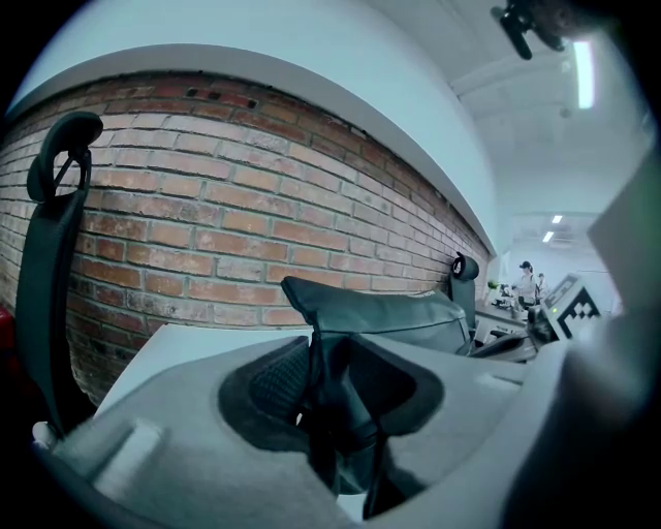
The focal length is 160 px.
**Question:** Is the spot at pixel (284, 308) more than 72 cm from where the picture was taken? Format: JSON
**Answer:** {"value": false}

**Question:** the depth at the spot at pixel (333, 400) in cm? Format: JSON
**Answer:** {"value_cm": 8.7}

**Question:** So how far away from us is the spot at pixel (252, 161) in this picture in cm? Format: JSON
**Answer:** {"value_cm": 33.3}

